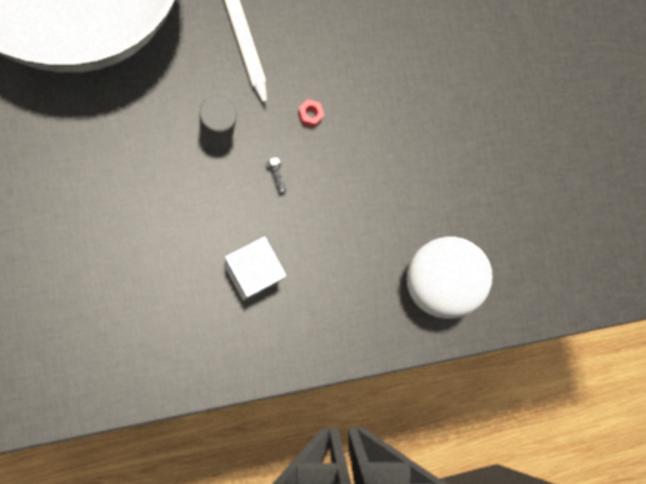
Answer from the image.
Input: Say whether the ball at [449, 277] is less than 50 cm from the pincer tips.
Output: yep
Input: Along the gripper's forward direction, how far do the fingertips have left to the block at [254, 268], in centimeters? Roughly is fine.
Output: 24
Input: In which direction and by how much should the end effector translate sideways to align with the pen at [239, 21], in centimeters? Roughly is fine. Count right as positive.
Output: -5
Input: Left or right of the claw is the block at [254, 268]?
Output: left
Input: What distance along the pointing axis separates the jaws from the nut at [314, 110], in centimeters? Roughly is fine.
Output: 32
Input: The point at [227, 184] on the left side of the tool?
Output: yep
